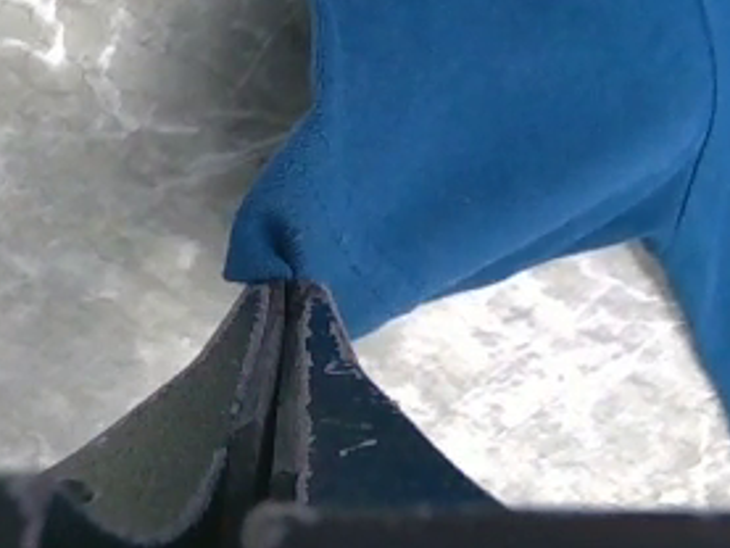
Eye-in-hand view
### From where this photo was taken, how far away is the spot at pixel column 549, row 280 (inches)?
12.8 inches

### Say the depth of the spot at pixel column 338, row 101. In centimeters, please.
25.1 centimeters

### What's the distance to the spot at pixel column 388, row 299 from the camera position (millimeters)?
273 millimeters

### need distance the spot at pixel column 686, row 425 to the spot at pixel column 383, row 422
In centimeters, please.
31.1 centimeters

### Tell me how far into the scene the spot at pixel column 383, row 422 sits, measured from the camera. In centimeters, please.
9.4 centimeters

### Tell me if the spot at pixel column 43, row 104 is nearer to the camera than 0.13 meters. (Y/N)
N

